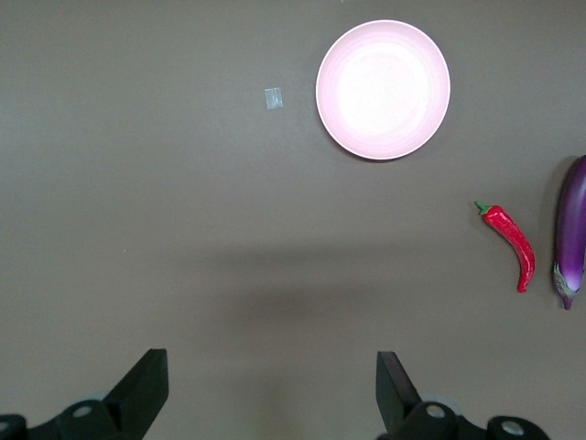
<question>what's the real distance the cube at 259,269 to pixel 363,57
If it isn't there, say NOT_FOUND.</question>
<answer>NOT_FOUND</answer>
